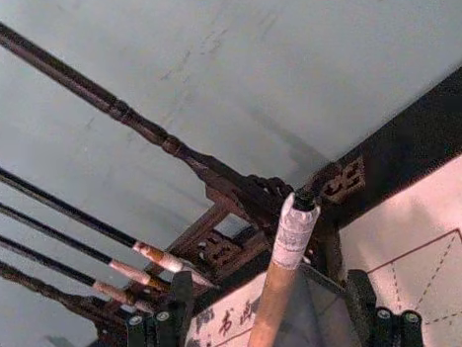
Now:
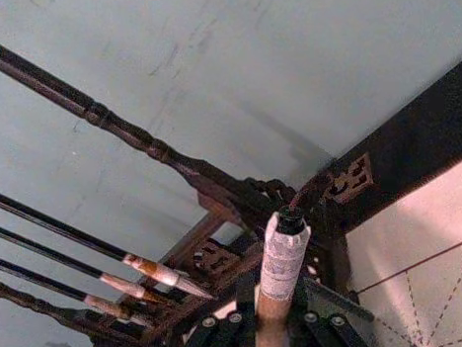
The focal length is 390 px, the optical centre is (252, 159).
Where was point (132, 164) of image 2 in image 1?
[141, 161]
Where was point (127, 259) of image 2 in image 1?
[137, 246]
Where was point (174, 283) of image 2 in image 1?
[179, 270]
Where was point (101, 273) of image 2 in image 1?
[110, 259]
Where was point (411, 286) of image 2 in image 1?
[395, 275]
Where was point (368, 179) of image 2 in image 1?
[361, 180]
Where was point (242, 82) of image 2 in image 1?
[248, 88]
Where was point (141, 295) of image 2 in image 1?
[147, 282]
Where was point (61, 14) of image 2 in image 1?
[85, 19]
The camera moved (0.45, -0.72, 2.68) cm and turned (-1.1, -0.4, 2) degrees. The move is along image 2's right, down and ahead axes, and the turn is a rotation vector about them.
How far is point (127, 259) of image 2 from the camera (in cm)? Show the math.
Same point in image 1: (137, 246)
Lens distortion: small
With the camera's turn undone = (137, 246) rotated by (1.1, 0.4, -2) degrees = (143, 242)
Parallax in y = 242 - 259 = -17 px
Pixels from centre = 242 - 159 = 83 px
Depth = (focal length * move down - pixels from centre * move ahead) / parallax = (390 * (-0.72) - 83 * 2.68) / (-17) = (-280.8 - 222.44) / (-17) = -503.24 / (-17) = 29.6 cm
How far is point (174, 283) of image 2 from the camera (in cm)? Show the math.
Same point in image 1: (179, 270)
Lens distortion: small
With the camera's turn undone = (179, 270) rotated by (1.1, 0.4, -2) degrees = (186, 264)
Parallax in y = 264 - 283 = -19 px
Pixels from centre = 264 - 159 = 105 px
Depth = (focal length * move down - pixels from centre * move ahead) / parallax = (390 * (-0.72) - 105 * 2.68) / (-19) = (-280.8 - 281.4) / (-19) = -562.2 / (-19) = 29.6 cm
